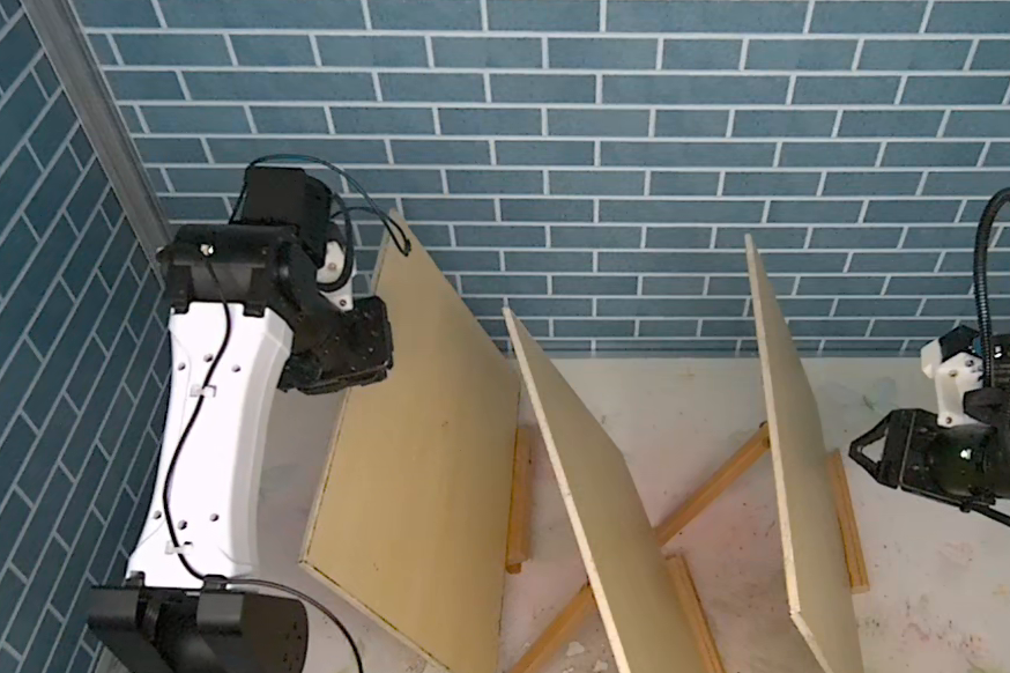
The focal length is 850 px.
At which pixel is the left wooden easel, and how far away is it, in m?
(519, 538), 0.967 m
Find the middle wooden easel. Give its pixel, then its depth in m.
(524, 542), 0.963 m
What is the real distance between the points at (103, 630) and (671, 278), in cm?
84.3
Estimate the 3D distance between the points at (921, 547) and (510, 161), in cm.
68.4
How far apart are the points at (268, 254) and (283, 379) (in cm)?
19.9
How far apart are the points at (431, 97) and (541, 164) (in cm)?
14.8
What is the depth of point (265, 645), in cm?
52.3
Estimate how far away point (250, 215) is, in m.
0.62
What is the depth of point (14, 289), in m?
0.84
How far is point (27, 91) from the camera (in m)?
0.86
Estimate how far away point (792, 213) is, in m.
1.08
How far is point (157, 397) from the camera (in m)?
1.13
